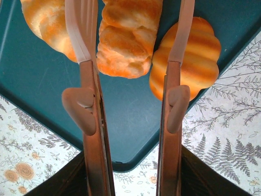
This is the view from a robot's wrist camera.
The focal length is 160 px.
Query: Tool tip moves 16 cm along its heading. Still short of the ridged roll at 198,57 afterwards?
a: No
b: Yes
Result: a
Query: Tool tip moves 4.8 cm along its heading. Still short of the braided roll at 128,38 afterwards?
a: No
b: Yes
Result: b
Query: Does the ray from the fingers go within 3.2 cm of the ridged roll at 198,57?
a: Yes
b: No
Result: b
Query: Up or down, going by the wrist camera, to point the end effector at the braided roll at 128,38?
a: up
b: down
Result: a
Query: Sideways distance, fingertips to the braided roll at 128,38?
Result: 0.5 cm to the left.
